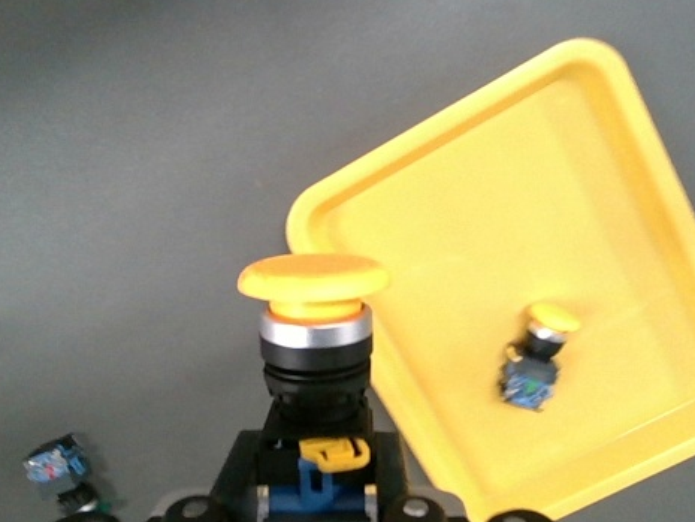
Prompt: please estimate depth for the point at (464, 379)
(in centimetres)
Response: 47.3 cm.

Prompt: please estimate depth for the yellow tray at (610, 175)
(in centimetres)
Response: 43.3 cm.

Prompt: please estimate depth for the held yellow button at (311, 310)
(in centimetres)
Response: 14.3 cm.

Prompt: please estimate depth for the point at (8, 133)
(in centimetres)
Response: 44.5 cm.

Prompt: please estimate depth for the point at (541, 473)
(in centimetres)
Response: 48.9 cm.

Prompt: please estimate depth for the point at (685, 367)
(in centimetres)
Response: 46.5 cm.

